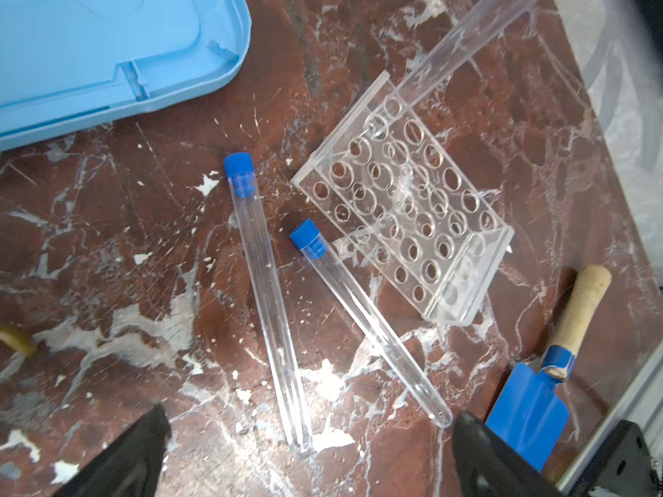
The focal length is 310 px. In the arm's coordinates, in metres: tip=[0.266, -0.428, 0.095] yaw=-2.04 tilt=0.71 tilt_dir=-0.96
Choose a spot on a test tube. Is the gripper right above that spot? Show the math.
Test tube: at (237, 162)
Spot straight below the gripper: (247, 375)
Error right in the picture ≈ -0.010 m
Error up in the picture ≈ 0.109 m
Picture right, in the arm's axes = (cos(yaw), sin(yaw)) = (cos(-2.04), sin(-2.04)) = (-0.452, -0.892)
Picture up, in the arm's axes = (-sin(yaw), cos(yaw)) = (0.892, -0.452)
Move = error right × picture right + error up × picture up = -0.010 × (-0.452, -0.892) + 0.109 × (0.892, -0.452) = (0.102, -0.040) m
New position = tip + move = (0.266, -0.428) + (0.102, -0.040) = (0.368, -0.468) m
Length of the move = √(0.102² + (-0.040)²) = 0.110 m
Lined up (within 0.02 m)? 0.110 ≥ 0.02, so no
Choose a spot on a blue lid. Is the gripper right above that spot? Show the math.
Blue lid: at (307, 238)
Spot straight below the gripper: (247, 375)
Error right in the picture ≈ 0.030 m
Error up in the picture ≈ 0.071 m
Picture right, in the arm's axes = (cos(yaw), sin(yaw)) = (cos(-2.04), sin(-2.04)) = (-0.452, -0.892)
Picture up, in the arm's axes = (-sin(yaw), cos(yaw)) = (0.892, -0.452)
Move = error right × picture right + error up × picture up = 0.030 × (-0.452, -0.892) + 0.071 × (0.892, -0.452) = (0.050, -0.059) m
New position = tip + move = (0.266, -0.428) + (0.050, -0.059) = (0.316, -0.487) m
Length of the move = √(0.050² + (-0.059)²) = 0.077 m
Lined up (within 0.02 m)? 0.077 ≥ 0.02, so no
